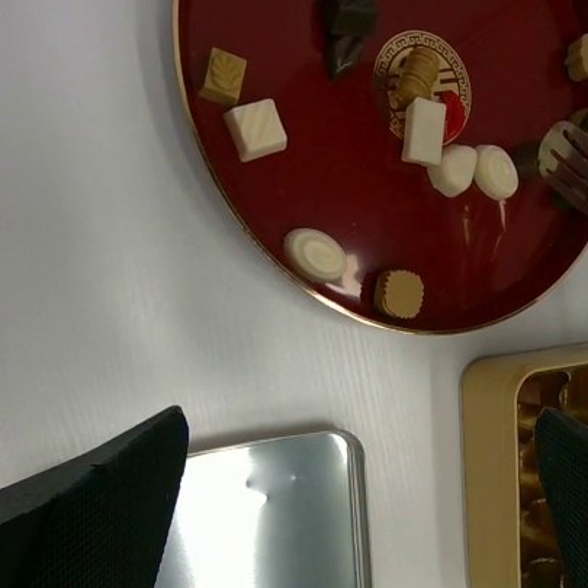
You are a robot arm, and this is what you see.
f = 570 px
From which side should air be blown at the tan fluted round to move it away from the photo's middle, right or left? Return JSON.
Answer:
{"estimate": "left"}
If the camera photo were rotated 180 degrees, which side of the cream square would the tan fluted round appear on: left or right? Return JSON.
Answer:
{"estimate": "left"}
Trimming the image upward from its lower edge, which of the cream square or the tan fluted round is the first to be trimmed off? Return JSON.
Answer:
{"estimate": "the tan fluted round"}
